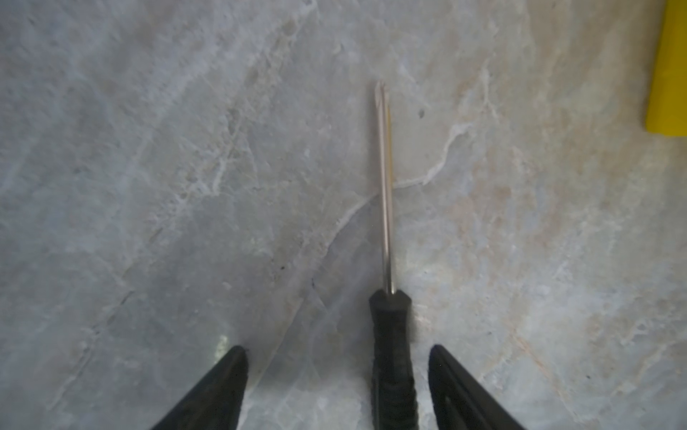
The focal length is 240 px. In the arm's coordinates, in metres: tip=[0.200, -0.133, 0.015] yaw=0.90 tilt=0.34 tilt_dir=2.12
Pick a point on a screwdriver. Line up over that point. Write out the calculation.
Screwdriver: at (390, 335)
Where the gripper would land: (334, 343)
Gap right in the image ≈ 0.020 m
Gap up in the image ≈ 0.009 m
Image right, in the arm's axes = (cos(yaw), sin(yaw)) = (cos(0.90), sin(0.90)) = (0.622, 0.783)
Image up, in the arm's axes = (-sin(yaw), cos(yaw)) = (-0.783, 0.622)
Move = gap right × image right + gap up × image up = 0.020 × (0.622, 0.783) + 0.009 × (-0.783, 0.622) = (0.005, 0.021) m
New position = tip + move = (0.200, -0.133) + (0.005, 0.021) = (0.205, -0.112) m
Distance to move = √(0.005² + 0.021²) = 0.022 m
Lined up to begin with (within 0.02 m)? 0.022 ≥ 0.02, so no
